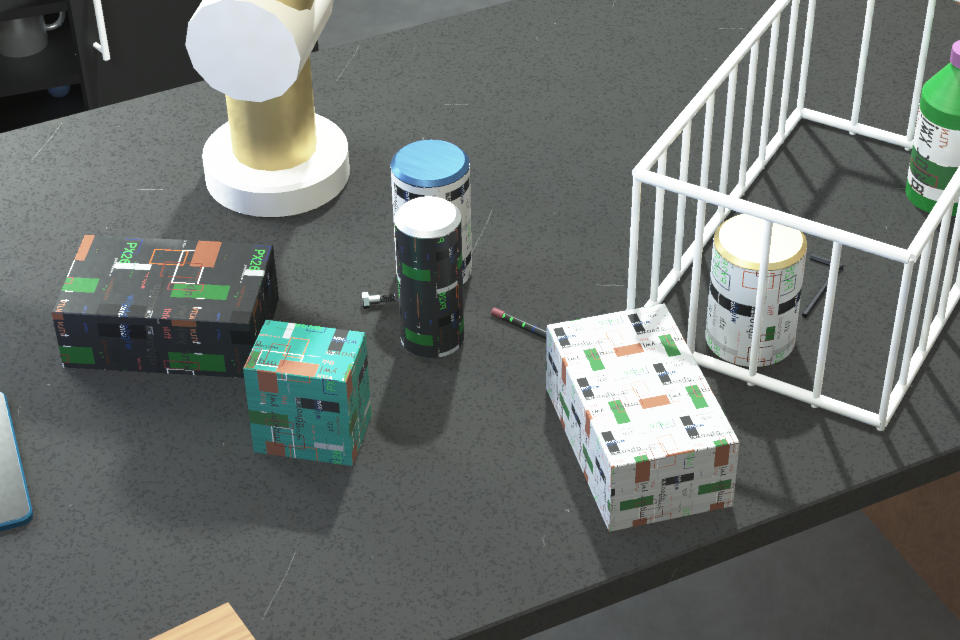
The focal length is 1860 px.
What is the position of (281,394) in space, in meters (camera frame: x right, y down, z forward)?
(-0.151, 0.057, 1.410)

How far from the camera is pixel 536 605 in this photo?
4.379 ft

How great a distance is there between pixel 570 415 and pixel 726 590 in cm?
99.9

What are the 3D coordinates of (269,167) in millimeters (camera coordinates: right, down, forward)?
(-191, -138, 1684)

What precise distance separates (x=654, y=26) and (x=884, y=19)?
0.241 metres

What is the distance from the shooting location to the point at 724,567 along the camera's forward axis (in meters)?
2.402

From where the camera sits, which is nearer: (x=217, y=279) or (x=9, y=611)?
(x=9, y=611)

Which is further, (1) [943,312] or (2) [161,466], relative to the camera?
(1) [943,312]

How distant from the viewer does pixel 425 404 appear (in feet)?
4.915

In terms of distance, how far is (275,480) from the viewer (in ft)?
4.707

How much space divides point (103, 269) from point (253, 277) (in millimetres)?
126

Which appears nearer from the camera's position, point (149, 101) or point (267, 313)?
point (267, 313)

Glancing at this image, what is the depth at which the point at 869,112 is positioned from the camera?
1.808 metres

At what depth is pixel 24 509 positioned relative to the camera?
1403mm

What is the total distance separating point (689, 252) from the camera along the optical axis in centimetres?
162.6

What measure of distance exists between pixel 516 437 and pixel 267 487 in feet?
0.654

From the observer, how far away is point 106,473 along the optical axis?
1.443 m
